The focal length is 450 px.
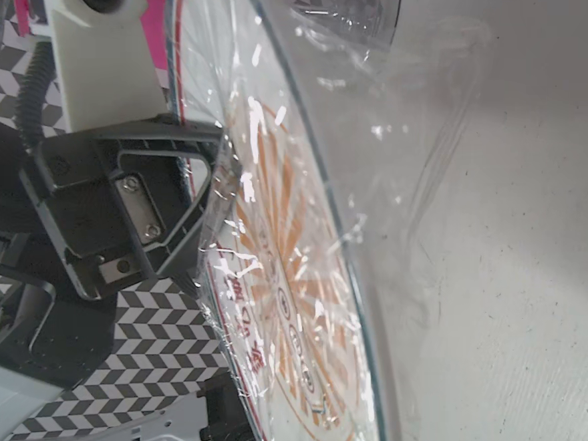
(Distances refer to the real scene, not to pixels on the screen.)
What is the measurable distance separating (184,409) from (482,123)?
34.4 centimetres

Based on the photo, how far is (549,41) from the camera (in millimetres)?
263

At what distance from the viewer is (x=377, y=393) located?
0.230ft

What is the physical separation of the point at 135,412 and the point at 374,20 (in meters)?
0.673

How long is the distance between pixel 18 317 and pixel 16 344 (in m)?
0.017

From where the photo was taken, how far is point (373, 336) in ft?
0.229

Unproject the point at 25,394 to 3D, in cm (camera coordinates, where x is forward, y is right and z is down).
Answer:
(32.9, -18.6, 11.6)

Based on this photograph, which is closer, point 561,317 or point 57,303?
point 561,317

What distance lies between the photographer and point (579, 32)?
247 mm

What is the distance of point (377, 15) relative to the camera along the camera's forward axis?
1.472 feet

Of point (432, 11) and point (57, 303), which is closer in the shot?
point (57, 303)

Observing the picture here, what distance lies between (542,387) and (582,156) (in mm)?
122

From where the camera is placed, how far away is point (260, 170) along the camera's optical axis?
142 millimetres

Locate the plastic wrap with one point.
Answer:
[386, 108]

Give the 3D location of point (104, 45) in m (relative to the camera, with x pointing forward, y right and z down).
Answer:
(0.225, -0.083, -0.072)

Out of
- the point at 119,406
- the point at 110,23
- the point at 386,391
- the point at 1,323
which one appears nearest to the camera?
the point at 386,391

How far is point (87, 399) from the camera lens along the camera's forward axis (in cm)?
73.2

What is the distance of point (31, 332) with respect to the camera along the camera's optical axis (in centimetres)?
30.9
